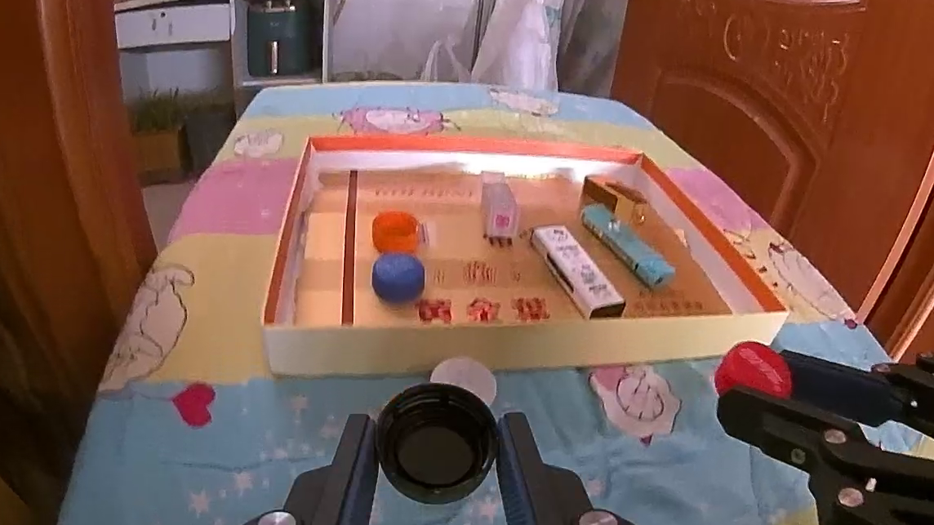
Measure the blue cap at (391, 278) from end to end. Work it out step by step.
Real size ≈ 2.9 cm
Opposite edges: (371, 278), (424, 278)
Size in pixels = 424 - 371 = 53 px
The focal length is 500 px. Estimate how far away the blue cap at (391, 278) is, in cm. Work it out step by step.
Depth = focal length × real size / size in pixels = 500 × 2.9 / 53 = 27.4 cm
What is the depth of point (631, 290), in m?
0.308
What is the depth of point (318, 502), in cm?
8.4
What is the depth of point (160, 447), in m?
0.189
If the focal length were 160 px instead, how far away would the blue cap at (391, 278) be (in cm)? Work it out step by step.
Depth = focal length × real size / size in pixels = 160 × 2.9 / 53 = 8.8 cm
